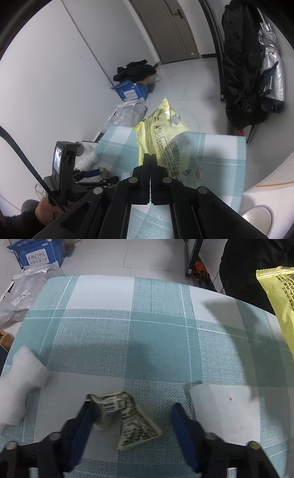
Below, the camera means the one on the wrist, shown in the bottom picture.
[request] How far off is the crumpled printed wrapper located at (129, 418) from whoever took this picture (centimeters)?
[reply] 9.9
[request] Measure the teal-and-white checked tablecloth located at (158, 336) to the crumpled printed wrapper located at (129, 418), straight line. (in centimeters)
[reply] 8.1
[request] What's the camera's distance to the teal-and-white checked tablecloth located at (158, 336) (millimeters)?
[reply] 149
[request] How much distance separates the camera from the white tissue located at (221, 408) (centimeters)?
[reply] 12.8
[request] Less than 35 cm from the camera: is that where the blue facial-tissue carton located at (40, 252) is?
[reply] no
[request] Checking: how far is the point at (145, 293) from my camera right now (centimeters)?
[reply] 17.1
